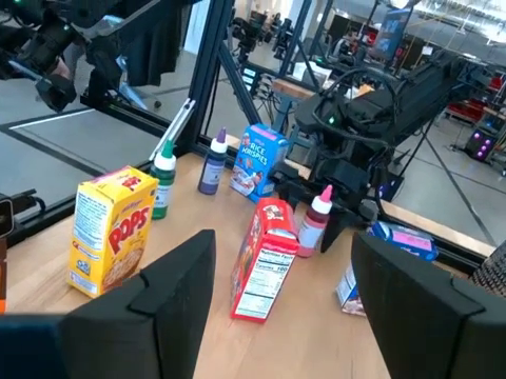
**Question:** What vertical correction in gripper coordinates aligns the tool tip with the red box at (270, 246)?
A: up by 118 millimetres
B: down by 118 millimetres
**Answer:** B

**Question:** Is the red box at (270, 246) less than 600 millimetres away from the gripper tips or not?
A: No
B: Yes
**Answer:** B

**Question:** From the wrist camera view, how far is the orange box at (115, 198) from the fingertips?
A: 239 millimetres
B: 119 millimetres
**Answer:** A

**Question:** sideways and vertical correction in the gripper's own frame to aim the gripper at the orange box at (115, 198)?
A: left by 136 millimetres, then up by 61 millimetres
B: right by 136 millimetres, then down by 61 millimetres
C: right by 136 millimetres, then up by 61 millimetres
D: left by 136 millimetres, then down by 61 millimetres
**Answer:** D

